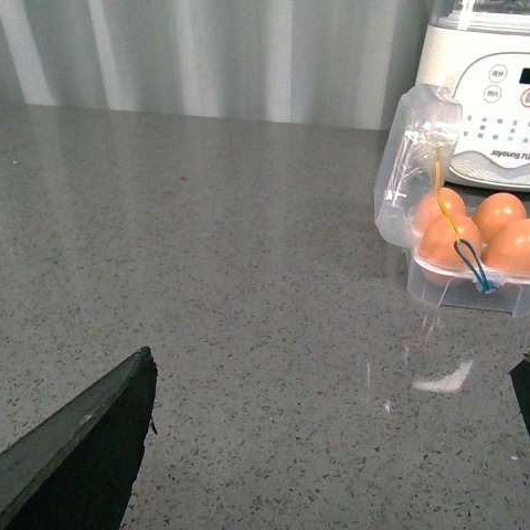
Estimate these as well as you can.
Input: fingertips to the egg at (x=520, y=251), forward component along the gripper's pointing direction only? A rough figure will do. Reply in plain English.
Output: Looks like 191 millimeters.
Input: teleop check: sideways distance from claw to the egg at (x=520, y=251)? A rough figure will do. Reply in plain English.
Output: 147 millimeters to the right or so.
